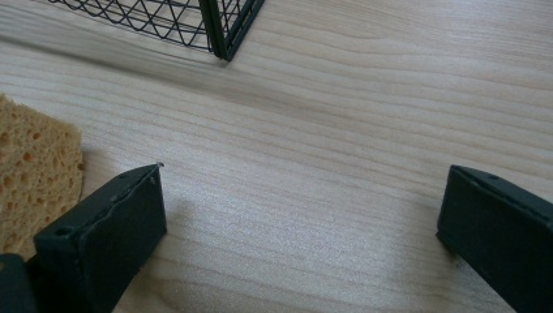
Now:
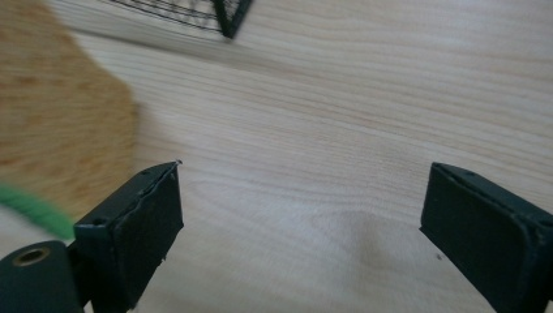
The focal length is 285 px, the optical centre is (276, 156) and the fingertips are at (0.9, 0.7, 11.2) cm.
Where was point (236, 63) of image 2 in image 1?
[233, 94]
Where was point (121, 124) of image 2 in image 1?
[59, 185]
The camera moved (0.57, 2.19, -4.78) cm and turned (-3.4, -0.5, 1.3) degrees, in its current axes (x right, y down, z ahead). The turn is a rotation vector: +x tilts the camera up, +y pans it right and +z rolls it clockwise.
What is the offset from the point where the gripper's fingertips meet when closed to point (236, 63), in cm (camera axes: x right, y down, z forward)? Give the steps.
Match in image 1: (233, 94)
Lens distortion: small
Corrected for the turn = (233, 94) rotated by (3.4, 0.5, -1.3) degrees = (233, 77)
Disparity in y = 77 - 63 = 14 px
Pixels from centre = 77 - 156 = -79 px
Depth = (focal length * move down - pixels from centre * move ahead) / disparity = (285 * 2.19 - (-79) * (-4.78)) / 14 = (624.15 - 377.62) / 14 = 246.53 / 14 = 17.6 cm
Right of the camera = (x - centre x) * depth / focal length = (236 - 276) * 17.6 / 285 = -2.5 cm
Down from the camera = (y - centre y) * depth / focal length = (63 - 156) * 17.6 / 285 = -5.7 cm
Offset = (right, down, depth) - fingertips = (-2.5, -5.7, 17.6) - (0.9, 0.7, 11.2) = (-3.4, -6.4, 6.4) cm
Between the fingers? no
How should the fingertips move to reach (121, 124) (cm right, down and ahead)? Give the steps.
Match in image 1: (59, 185)
Lens distortion: small
Corrected for the turn = (59, 185) rotated by (3.4, 0.5, -1.3) degrees = (64, 173)
Disparity in x = 64 - 121 = -57 px
Pixels from centre = 64 - 276 = -212 px
Depth = (focal length * move right - pixels from centre * move ahead) / disparity = (285 * 0.57 - (-212) * (-4.78)) / (-57) = (162.45 - 1013.36) / (-57) = -850.91 / (-57) = 14.9 cm
Right of the camera = (x - centre x) * depth / focal length = (121 - 276) * 14.9 / 285 = -8.1 cm
Down from the camera = (y - centre y) * depth / focal length = (124 - 156) * 14.9 / 285 = -1.7 cm
Offset = (right, down, depth) - fingertips = (-8.1, -1.7, 14.9) - (0.9, 0.7, 11.2) = (-9.0, -2.4, 3.7) cm
Between the fingers? no
